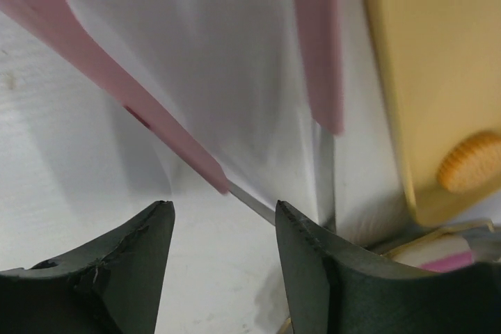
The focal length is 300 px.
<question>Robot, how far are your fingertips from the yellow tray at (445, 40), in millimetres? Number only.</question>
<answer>141</answer>
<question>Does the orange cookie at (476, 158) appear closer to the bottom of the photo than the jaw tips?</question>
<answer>no</answer>
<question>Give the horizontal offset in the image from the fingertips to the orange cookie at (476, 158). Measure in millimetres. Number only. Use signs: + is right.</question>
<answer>+178</answer>
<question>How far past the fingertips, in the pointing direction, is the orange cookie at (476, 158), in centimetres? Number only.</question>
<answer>6.1</answer>
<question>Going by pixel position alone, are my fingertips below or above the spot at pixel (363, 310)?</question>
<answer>above</answer>
